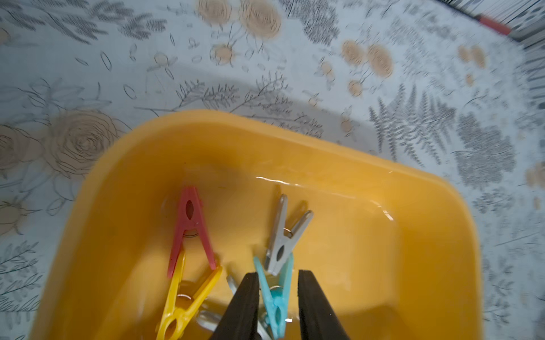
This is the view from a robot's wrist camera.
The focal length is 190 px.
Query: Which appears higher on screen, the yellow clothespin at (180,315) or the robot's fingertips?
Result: The robot's fingertips are higher in the photo.
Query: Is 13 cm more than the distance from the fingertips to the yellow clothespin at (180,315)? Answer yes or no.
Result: Yes
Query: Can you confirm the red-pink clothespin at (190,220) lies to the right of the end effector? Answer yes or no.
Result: No
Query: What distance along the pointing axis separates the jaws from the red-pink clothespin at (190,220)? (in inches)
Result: 1.6 in ahead.
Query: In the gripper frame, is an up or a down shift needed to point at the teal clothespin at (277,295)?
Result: In the end effector's frame, the vertical direction toward the teal clothespin at (277,295) is down.
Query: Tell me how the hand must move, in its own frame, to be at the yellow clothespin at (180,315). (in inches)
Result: You'd move 2.3 in left, 1.6 in down and 0.2 in forward.
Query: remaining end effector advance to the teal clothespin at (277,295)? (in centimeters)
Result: Around 2.5 cm forward.
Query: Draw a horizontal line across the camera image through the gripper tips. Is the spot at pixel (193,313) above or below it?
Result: The spot at pixel (193,313) appears below the gripper tips in the camera image.
